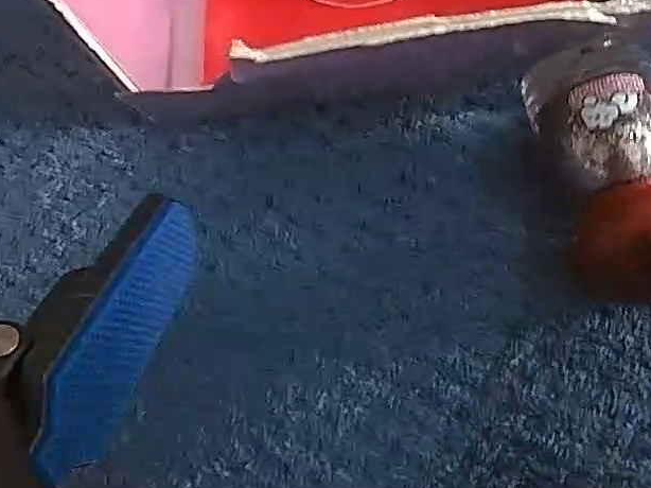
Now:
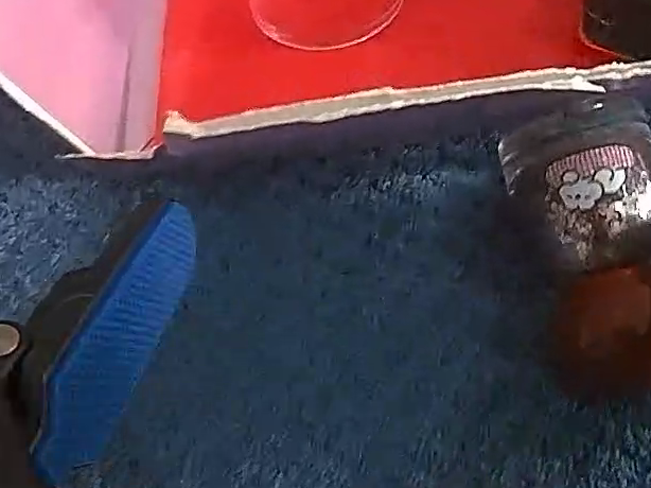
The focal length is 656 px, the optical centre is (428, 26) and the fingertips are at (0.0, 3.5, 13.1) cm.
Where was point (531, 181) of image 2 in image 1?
[552, 115]
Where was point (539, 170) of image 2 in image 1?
[560, 99]
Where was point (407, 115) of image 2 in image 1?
[446, 45]
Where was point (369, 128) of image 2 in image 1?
[409, 62]
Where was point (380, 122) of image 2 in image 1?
[421, 53]
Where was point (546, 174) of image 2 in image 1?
[568, 100]
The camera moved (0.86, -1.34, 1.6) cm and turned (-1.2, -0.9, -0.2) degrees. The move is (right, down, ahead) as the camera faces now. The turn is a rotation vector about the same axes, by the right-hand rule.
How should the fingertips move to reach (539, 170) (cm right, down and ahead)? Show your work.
Match in image 1: (560, 99)
Lens distortion: small
Without the rotation = (560, 99) rotated by (1.2, 0.9, 0.2) degrees = (570, 86)
Disparity in y = 86 - 170 = -84 px
Pixels from centre = 86 - 26 = 60 px
Depth = (focal length * move down - pixels from centre * move ahead) / disparity = (656 * (-1.34) - 60 * 1.6) / (-84) = (-879.04 - 96) / (-84) = -975.04 / (-84) = 11.6 cm
Right of the camera = (x - centre x) * depth / focal length = (539 - 428) * 11.6 / 656 = 2.0 cm
Down from the camera = (y - centre y) * depth / focal length = (170 - 26) * 11.6 / 656 = 2.5 cm
From the fingertips = (right, down, depth) - fingertips = (2.0, 2.5, 11.6) - (0.0, 3.5, 13.1) = (2.0, -1.0, -1.5) cm
If I closed now, would that point be between the fingertips? maybe
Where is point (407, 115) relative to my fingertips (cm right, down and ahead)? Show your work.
Match in image 1: (446, 45)
Lens distortion: small
Without the rotation = (446, 45) rotated by (1.2, 0.9, 0.2) degrees = (456, 31)
Disparity in y = 31 - 115 = -84 px
Pixels from centre = 31 - 26 = 5 px
Depth = (focal length * move down - pixels from centre * move ahead) / disparity = (656 * (-1.34) - 5 * 1.6) / (-84) = (-879.04 - 8) / (-84) = -887.04 / (-84) = 10.6 cm
Right of the camera = (x - centre x) * depth / focal length = (407 - 428) * 10.6 / 656 = -0.3 cm
Down from the camera = (y - centre y) * depth / focal length = (115 - 26) * 10.6 / 656 = 1.4 cm
From the fingertips = (right, down, depth) - fingertips = (-0.3, 1.4, 10.6) - (0.0, 3.5, 13.1) = (-0.3, -2.1, -2.5) cm
If I closed now, would that point be between the fingertips? no
